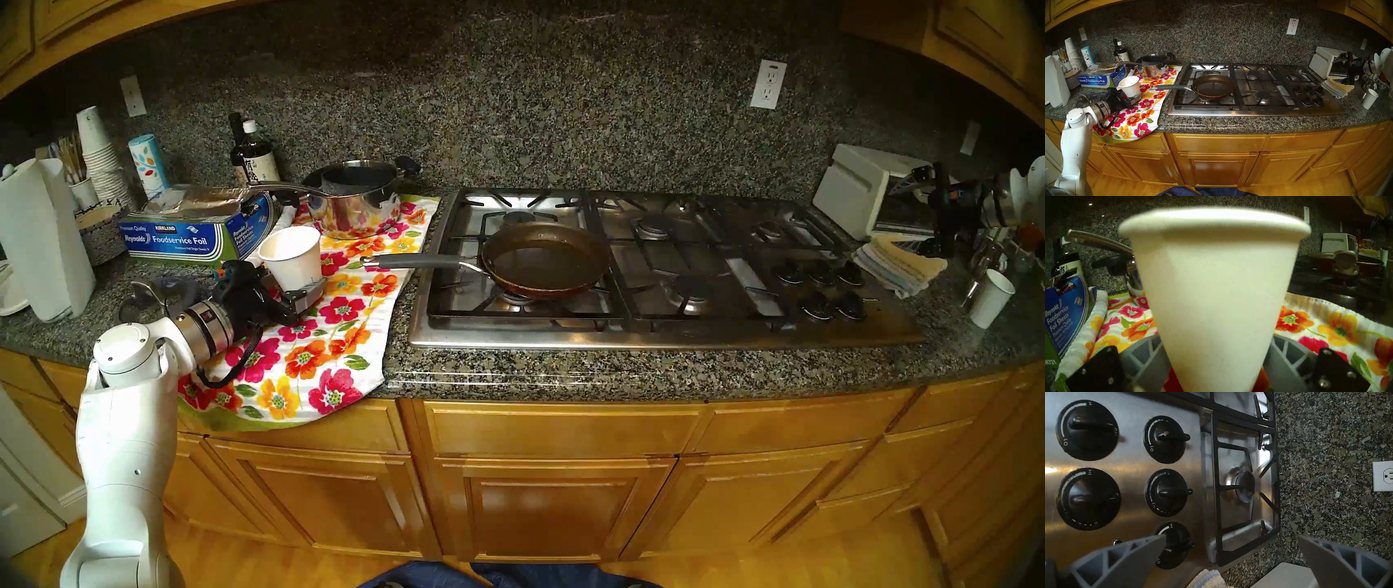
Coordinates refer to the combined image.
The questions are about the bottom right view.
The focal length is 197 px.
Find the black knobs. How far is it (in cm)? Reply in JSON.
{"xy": [1088, 429], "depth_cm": 19.5}
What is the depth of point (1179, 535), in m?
0.28
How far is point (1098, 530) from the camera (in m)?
0.21
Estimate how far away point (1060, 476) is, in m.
0.18
